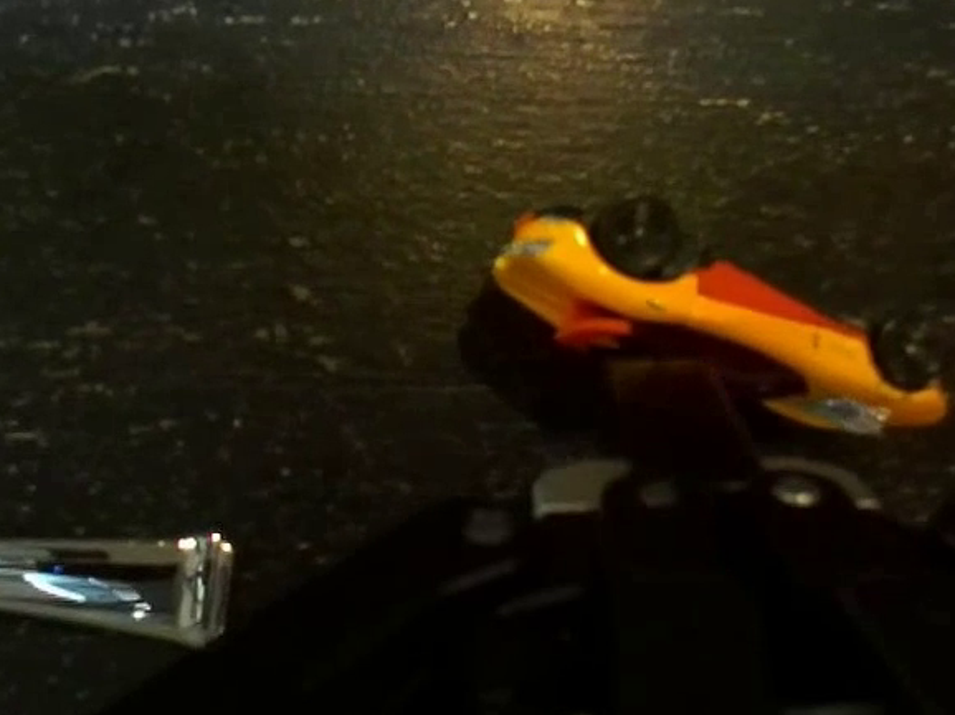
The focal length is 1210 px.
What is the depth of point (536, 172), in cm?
20.9
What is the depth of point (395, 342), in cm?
20.2
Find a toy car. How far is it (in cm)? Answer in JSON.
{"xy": [628, 291], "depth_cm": 18.0}
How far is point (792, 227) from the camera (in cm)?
21.3
